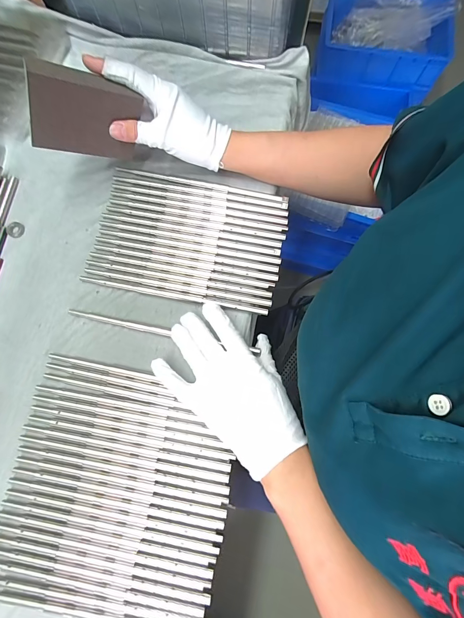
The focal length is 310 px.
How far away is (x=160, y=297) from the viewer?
13.52 inches

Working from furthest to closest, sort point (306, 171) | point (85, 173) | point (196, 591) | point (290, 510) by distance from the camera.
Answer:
point (85, 173)
point (306, 171)
point (196, 591)
point (290, 510)

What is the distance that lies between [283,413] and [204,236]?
0.208m

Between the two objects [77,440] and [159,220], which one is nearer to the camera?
[77,440]

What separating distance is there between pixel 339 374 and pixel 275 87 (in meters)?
0.375

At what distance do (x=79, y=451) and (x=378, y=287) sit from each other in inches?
12.26

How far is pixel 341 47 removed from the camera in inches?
37.09

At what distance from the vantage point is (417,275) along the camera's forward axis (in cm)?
18.5

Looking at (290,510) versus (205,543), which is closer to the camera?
(290,510)

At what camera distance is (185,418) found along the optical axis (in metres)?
0.309

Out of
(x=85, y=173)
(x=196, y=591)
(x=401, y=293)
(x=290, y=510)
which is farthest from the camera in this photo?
(x=85, y=173)

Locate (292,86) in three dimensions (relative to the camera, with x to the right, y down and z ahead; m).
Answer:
(0.078, -0.287, 0.396)

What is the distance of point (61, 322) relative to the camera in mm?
341

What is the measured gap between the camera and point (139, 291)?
0.344m

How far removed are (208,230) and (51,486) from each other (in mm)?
309

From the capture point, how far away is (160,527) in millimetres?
288

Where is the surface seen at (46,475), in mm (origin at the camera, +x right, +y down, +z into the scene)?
(-182, 163, 302)

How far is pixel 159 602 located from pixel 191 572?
0.037 metres

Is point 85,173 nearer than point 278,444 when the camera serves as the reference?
No

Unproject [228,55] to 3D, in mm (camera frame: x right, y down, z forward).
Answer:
(-5, -336, 407)

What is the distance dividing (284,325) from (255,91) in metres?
0.323

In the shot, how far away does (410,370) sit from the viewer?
17.8 centimetres

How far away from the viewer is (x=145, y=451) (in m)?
0.304
